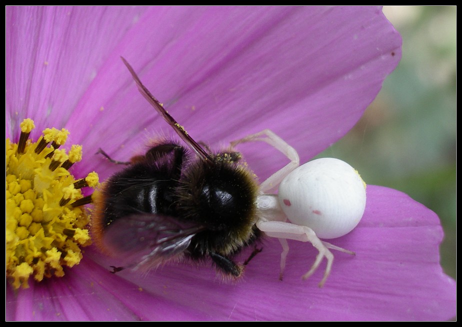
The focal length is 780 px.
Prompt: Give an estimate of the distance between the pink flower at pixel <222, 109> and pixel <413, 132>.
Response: 3.6 cm.

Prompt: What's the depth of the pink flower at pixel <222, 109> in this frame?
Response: 6.2 cm.

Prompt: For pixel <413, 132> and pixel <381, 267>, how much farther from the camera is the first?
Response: 3.6 cm.

